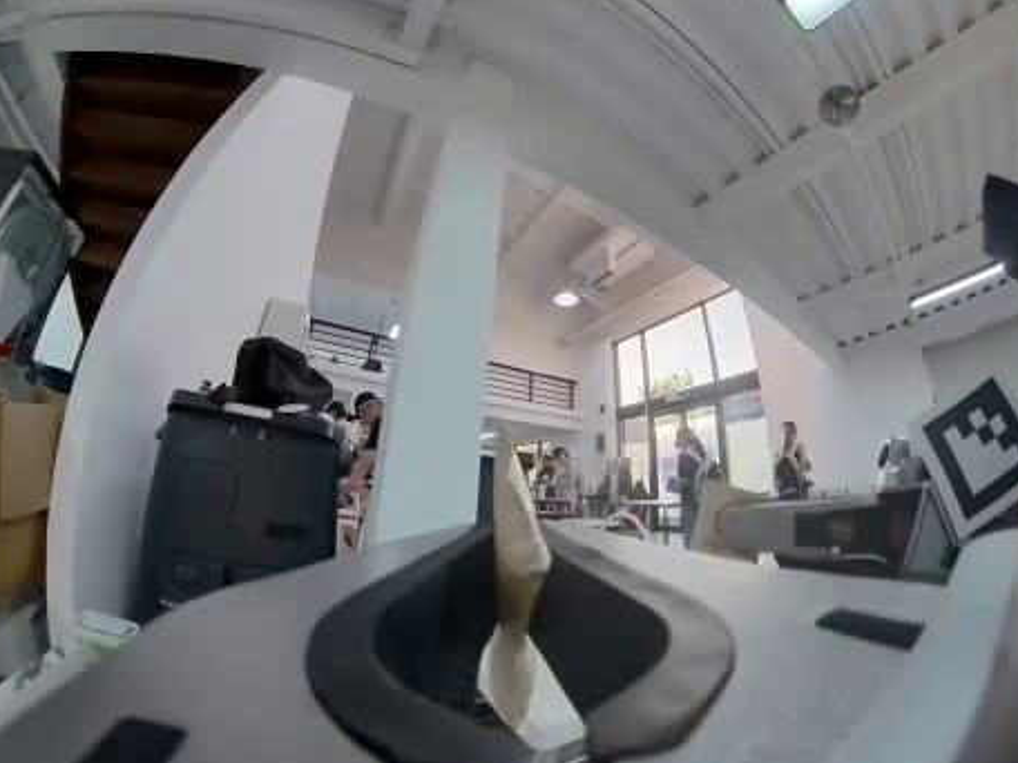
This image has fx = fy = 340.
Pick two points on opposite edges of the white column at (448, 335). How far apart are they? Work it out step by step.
Physical span: about 20.6 cm
Edge pixels: (403, 329), (489, 342)
Apparent span = sqrt((489 - 403)^2 + (342 - 329)^2) = 87 px
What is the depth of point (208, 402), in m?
0.679
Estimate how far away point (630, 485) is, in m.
6.051
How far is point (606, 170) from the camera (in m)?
1.606
